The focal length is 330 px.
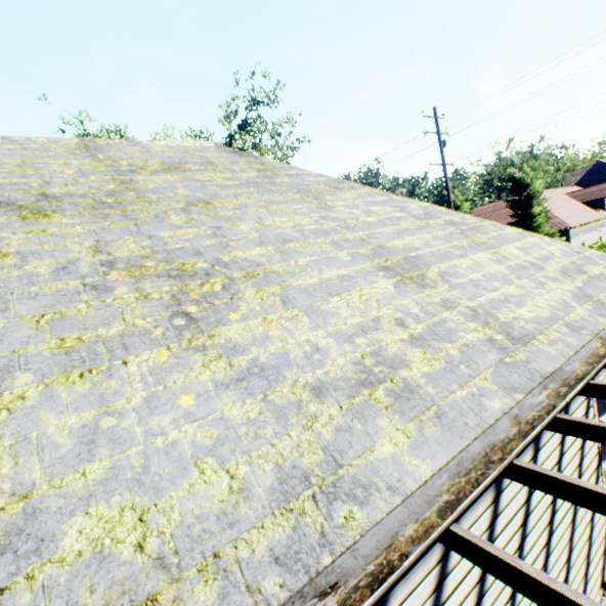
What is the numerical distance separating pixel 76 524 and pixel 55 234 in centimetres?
291

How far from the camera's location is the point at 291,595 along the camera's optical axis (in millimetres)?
1454

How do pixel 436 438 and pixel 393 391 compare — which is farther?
pixel 393 391

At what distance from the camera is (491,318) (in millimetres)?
3555

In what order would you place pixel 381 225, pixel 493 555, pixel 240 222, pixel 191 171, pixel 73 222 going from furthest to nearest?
pixel 191 171 > pixel 381 225 > pixel 240 222 > pixel 73 222 > pixel 493 555

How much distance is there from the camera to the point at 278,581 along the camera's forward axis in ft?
4.86

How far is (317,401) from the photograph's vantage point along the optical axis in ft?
7.57

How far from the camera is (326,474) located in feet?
6.27

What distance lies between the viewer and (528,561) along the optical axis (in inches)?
126

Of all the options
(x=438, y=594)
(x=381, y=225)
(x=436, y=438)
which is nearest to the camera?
(x=436, y=438)

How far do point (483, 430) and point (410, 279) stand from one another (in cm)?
196

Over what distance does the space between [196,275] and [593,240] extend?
141 feet

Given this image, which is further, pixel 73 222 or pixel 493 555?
pixel 73 222

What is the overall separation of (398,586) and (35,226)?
4533 millimetres

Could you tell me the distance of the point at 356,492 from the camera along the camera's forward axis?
1859 mm

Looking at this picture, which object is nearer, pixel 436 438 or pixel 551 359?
pixel 436 438

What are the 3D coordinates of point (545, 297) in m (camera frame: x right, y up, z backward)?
(3.08, 0.07, -4.17)

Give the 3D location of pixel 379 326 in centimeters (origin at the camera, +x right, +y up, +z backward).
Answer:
(73, -22, -311)

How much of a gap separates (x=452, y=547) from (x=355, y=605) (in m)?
0.76

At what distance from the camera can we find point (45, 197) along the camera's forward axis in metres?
3.92

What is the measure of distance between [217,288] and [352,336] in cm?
134

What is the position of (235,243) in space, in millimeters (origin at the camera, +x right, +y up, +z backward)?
(-785, 698, -3855)

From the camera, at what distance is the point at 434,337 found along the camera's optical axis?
312 centimetres
